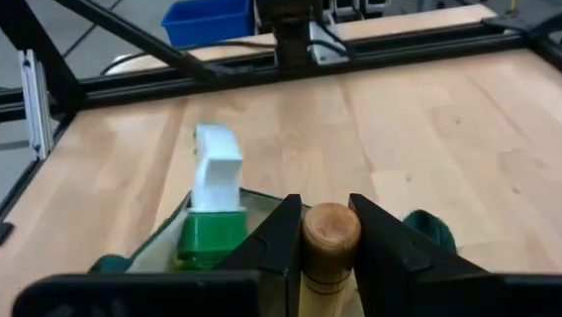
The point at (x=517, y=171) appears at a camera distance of 320 mm.
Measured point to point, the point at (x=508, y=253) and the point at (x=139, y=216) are 360 mm apart.
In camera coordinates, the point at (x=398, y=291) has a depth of 63 mm.
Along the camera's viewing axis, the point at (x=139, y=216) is 353 mm out.
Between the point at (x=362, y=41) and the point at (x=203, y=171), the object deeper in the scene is the point at (x=362, y=41).
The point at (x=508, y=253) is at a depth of 264 mm.
